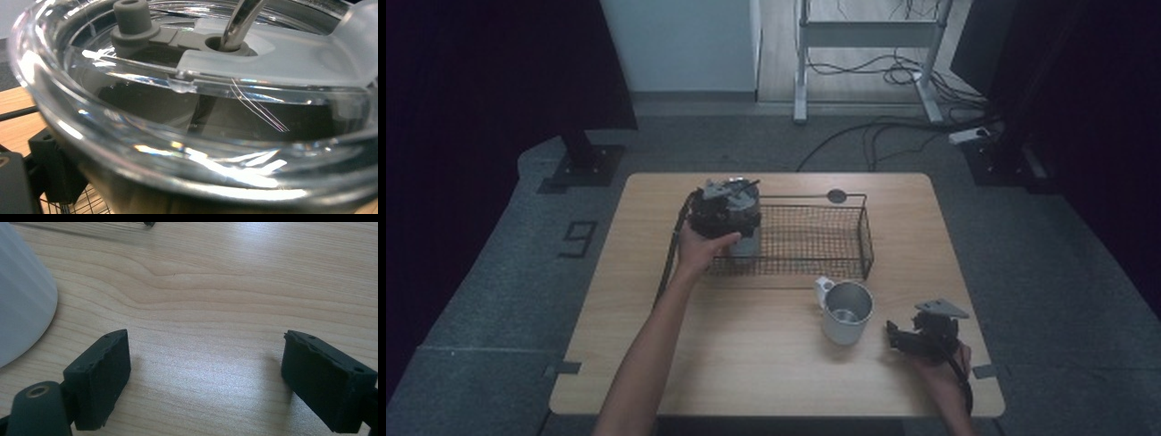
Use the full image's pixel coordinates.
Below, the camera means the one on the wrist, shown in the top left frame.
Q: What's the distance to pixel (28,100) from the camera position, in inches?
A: about 10.4 inches
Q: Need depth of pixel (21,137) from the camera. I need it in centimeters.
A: about 23.0 centimeters
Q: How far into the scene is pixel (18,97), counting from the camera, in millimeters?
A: about 268 millimeters
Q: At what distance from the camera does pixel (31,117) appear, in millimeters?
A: about 247 millimeters
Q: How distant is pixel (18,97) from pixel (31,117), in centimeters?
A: about 4.9 centimeters
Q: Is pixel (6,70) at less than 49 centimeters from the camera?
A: no
